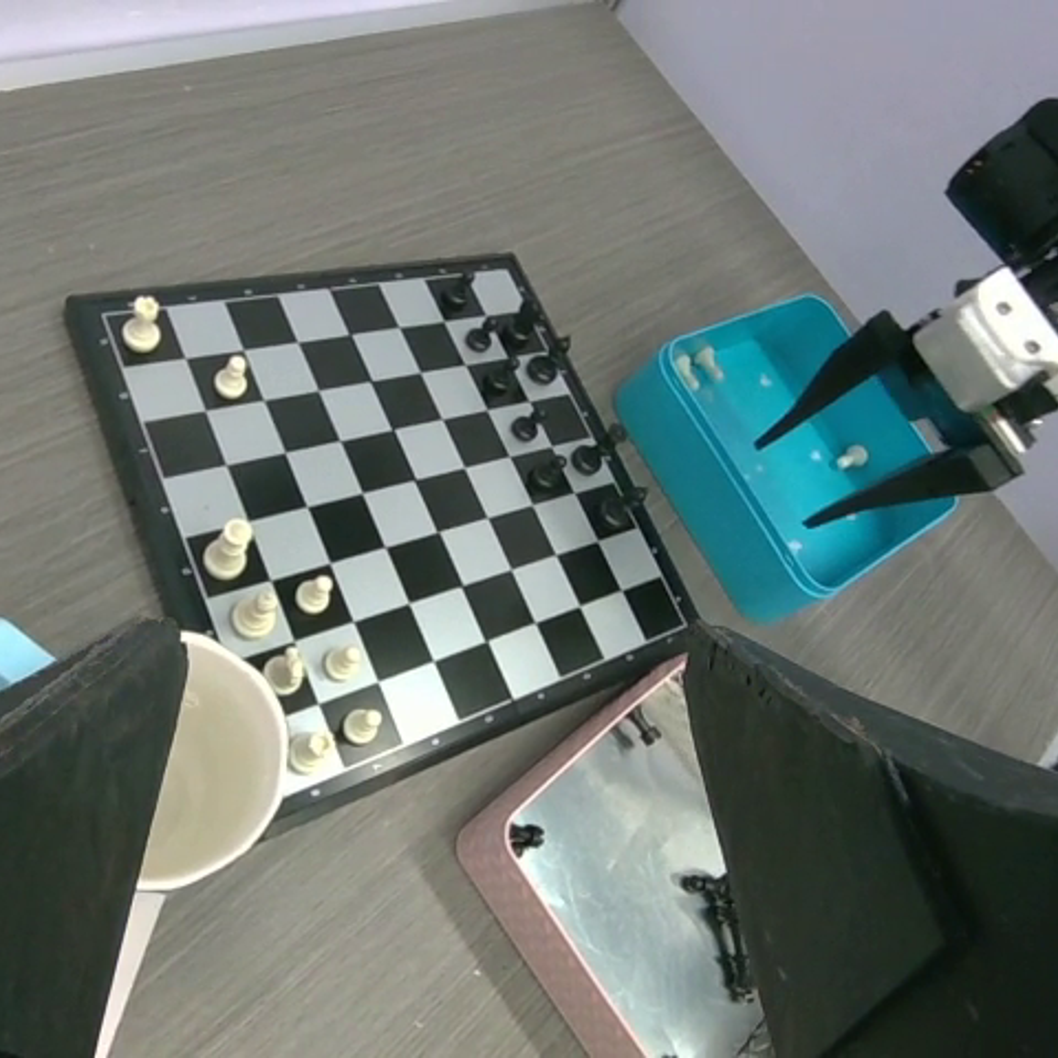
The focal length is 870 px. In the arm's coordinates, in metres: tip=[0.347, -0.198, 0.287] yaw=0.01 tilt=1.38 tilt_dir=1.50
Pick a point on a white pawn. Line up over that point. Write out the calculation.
White pawn: pixel (137, 331)
Where the gripper would land: (255, 805)
Error right in the image ≈ -0.067 m
Error up in the image ≈ 0.240 m
Image right, in the arm's axes = (cos(yaw), sin(yaw)) = (cos(0.01), sin(0.01)) = (1.000, 0.010)
Image up, in the arm's axes = (-sin(yaw), cos(yaw)) = (-0.010, 1.000)
Move = error right * image right + error up * image up = -0.067 * (1.000, 0.010) + 0.240 * (-0.010, 1.000) = (-0.069, 0.239) m
Target = tip + move = (0.347, -0.198) + (-0.069, 0.239) = (0.278, 0.041) m
Length of the move = sqrt((-0.069)^2 + 0.239^2) = 0.249 m
Already lined up (within 0.02 m)? 0.249 >= 0.02, so no
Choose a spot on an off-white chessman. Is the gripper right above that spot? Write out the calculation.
Off-white chessman: pixel (225, 556)
Where the gripper would land: (255, 805)
Error right in the image ≈ -0.010 m
Error up in the image ≈ 0.125 m
Image right, in the arm's axes = (cos(yaw), sin(yaw)) = (cos(0.01), sin(0.01)) = (1.000, 0.010)
Image up, in the arm's axes = (-sin(yaw), cos(yaw)) = (-0.010, 1.000)
Move = error right * image right + error up * image up = -0.010 * (1.000, 0.010) + 0.125 * (-0.010, 1.000) = (-0.011, 0.125) m
Target = tip + move = (0.347, -0.198) + (-0.011, 0.125) = (0.336, -0.073) m
Length of the move = sqrt((-0.011)^2 + 0.125^2) = 0.125 m
Lined up (within 0.02 m)? 0.125 >= 0.02, so no
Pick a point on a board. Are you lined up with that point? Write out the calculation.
Board: pixel (497, 605)
Where the gripper would land: (255, 805)
Error right in the image ≈ 0.133 m
Error up in the image ≈ 0.128 m
Image right, in the arm's axes = (cos(yaw), sin(yaw)) = (cos(0.01), sin(0.01)) = (1.000, 0.010)
Image up, in the arm's axes = (-sin(yaw), cos(yaw)) = (-0.010, 1.000)
Move = error right * image right + error up * image up = 0.133 * (1.000, 0.010) + 0.128 * (-0.010, 1.000) = (0.132, 0.129) m
Target = tip + move = (0.347, -0.198) + (0.132, 0.129) = (0.479, -0.069) m
Length of the move = sqrt(0.132^2 + 0.129^2) = 0.185 m
Lined up (within 0.02 m)? 0.185 >= 0.02, so no
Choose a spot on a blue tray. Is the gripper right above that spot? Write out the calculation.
Blue tray: pixel (741, 497)
Where the gripper would land: (255, 805)
Error right in the image ≈ 0.282 m
Error up in the image ≈ 0.206 m
Image right, in the arm's axes = (cos(yaw), sin(yaw)) = (cos(0.01), sin(0.01)) = (1.000, 0.010)
Image up, in the arm's axes = (-sin(yaw), cos(yaw)) = (-0.010, 1.000)
Move = error right * image right + error up * image up = 0.282 * (1.000, 0.010) + 0.206 * (-0.010, 1.000) = (0.280, 0.209) m
Target = tip + move = (0.347, -0.198) + (0.280, 0.209) = (0.627, 0.011) m
Length of the move = sqrt(0.280^2 + 0.209^2) = 0.349 m
Lined up (within 0.02 m)? 0.349 >= 0.02, so no
